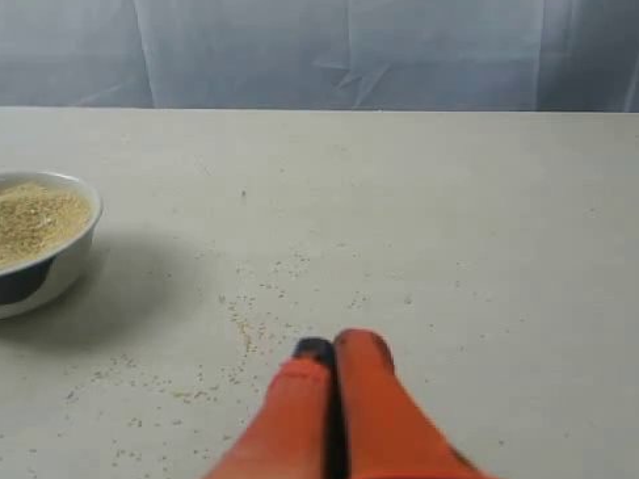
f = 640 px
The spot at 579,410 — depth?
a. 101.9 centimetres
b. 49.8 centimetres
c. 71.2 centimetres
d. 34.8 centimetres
d.
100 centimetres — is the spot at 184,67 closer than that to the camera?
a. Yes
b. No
a.
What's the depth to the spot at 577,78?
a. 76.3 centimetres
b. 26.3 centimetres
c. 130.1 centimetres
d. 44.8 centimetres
a.
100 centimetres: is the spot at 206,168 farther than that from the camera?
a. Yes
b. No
b.
